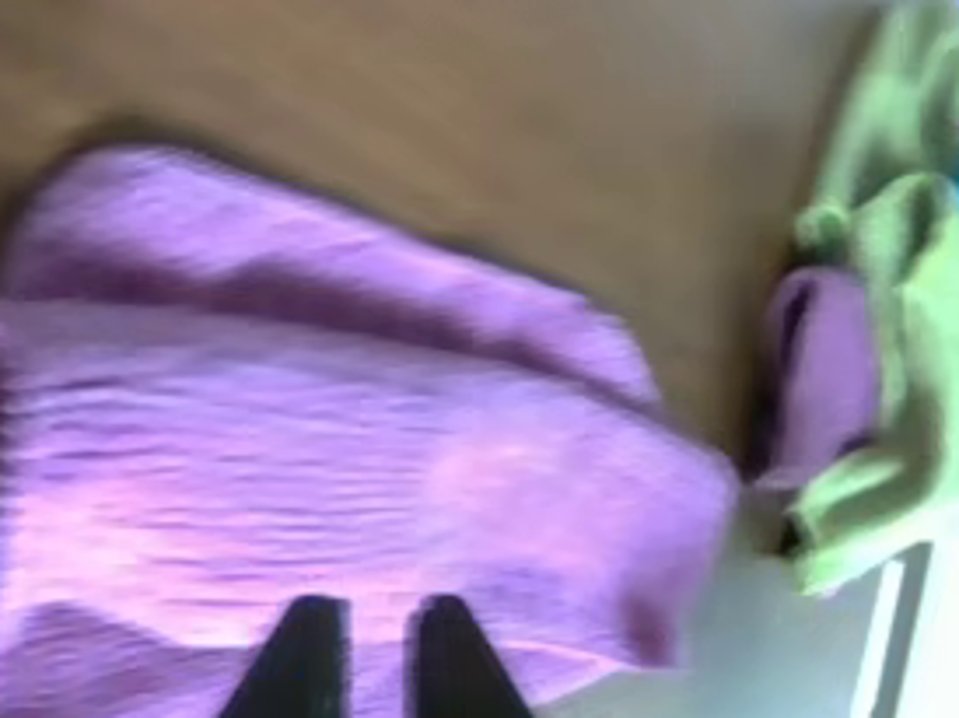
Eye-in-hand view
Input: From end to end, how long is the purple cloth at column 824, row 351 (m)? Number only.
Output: 0.099
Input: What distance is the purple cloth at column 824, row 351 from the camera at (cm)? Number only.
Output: 51.5
